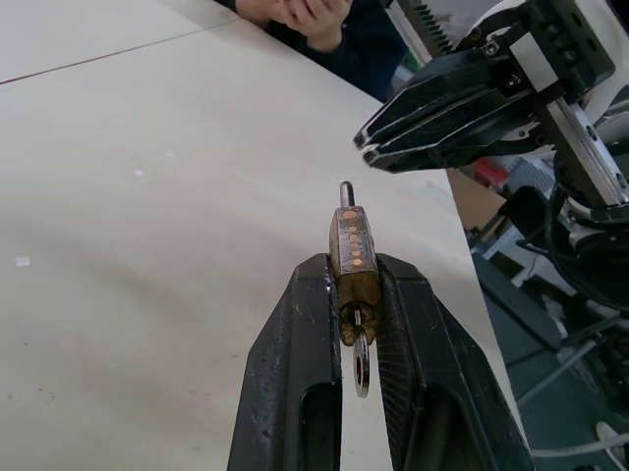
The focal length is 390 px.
hey which is further back, the spot at pixel (8, 198) or the brass padlock at pixel (354, 257)
Answer in a sentence. When the spot at pixel (8, 198) and the brass padlock at pixel (354, 257) are compared by camera distance, the farther is the spot at pixel (8, 198).
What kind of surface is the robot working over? It's working over a white tabletop with a few small marks and a seam across it.
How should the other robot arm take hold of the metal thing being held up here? Grip the exposed metal end gently, avoiding the other gripper's fingers
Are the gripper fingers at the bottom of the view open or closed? Closed around an object
Checking: how far is the spot at pixel (27, 365) from my camera right now, in centimetres? Answer in a sentence. From the lens, the spot at pixel (27, 365) is about 13.2 centimetres away.
